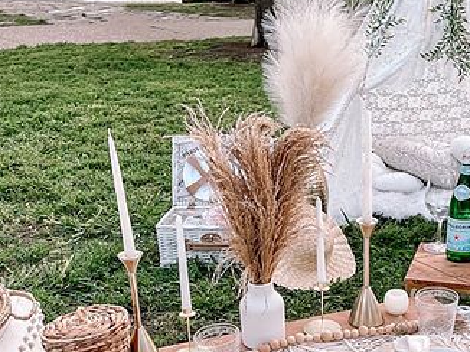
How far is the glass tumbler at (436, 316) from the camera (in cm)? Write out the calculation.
Edges: (442, 287), (442, 339)
True span ≈ 15.5 cm
Apparent span = 339 − 287 = 52 px
Focal length ≈ 740 px
Depth = focal length × true span ÷ apparent span = 740 × 15.5 ÷ 52 = 220.6 cm
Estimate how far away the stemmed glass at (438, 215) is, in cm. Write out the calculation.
Edges: (438, 187), (432, 254)
True span ≈ 26.8 cm
Apparent span = √((438 − 432)² + (254 − 187)²) = 67 px
Depth = focal length × true span ÷ apparent span = 740 × 26.8 ÷ 67 = 296.0 cm
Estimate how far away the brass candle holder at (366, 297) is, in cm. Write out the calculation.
Edges: (366, 219), (366, 328)
True span ≈ 36.3 cm
Apparent span = 328 − 219 = 109 px
Depth = focal length × true span ÷ apparent span = 740 × 36.3 ÷ 109 = 246.4 cm
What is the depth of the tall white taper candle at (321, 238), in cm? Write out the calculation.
Edges: (317, 197), (323, 291)
True span ≈ 30.3 cm
Apparent span = √((323 − 317)² + (291 − 197)²) = 94 px
Depth = focal length × true span ÷ apparent span = 740 × 30.3 ÷ 94 = 238.5 cm
